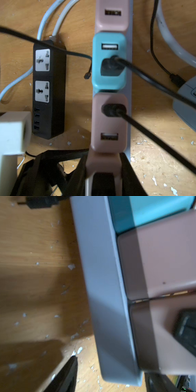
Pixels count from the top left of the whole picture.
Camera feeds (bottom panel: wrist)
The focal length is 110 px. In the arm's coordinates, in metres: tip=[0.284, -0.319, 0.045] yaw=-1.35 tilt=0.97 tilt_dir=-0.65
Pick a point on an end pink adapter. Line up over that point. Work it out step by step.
End pink adapter: pixel (167, 348)
Where the gripper would land: (83, 349)
Offset right in the picture ≈ 0.000 m
Offset up in the picture ≈ 0.018 m
Picture right, in the arm's axes = (cos(yaw), sin(yaw)) = (cos(-1.35), sin(-1.35)) = (0.219, -0.976)
Picture up, in the arm's axes = (-sin(yaw), cos(yaw)) = (0.976, 0.219)
Move = offset right * picture right + offset up * picture up = 0.000 * (0.219, -0.976) + 0.018 * (0.976, 0.219) = (0.018, 0.004) m
New position = tip + move = (0.284, -0.319) + (0.018, 0.004) = (0.302, -0.315) m
Length of the move = sqrt(0.018^2 + 0.004^2) = 0.018 m
Lined up already (within 0.02 m)? 0.018 < 0.02, so yes
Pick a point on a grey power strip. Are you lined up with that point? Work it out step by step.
Grey power strip: pixel (105, 298)
Where the gripper would land: (83, 349)
Offset right in the picture ≈ -0.019 m, after correcting for the viewing angle (in raw pixels, the point is right of the landing spot)
Offset up in the picture ≈ 0.046 m
Picture right, in the arm's axes = (cos(yaw), sin(yaw)) = (cos(-1.35), sin(-1.35)) = (0.219, -0.976)
Picture up, in the arm's axes = (-sin(yaw), cos(yaw)) = (0.976, 0.219)
Move = offset right * picture right + offset up * picture up = -0.019 * (0.219, -0.976) + 0.046 * (0.976, 0.219) = (0.041, 0.029) m
New position = tip + move = (0.284, -0.319) + (0.041, 0.029) = (0.325, -0.290) m
Length of the move = sqrt(0.041^2 + 0.029^2) = 0.050 m
Lined up (within 0.02 m)? 0.050 >= 0.02, so no
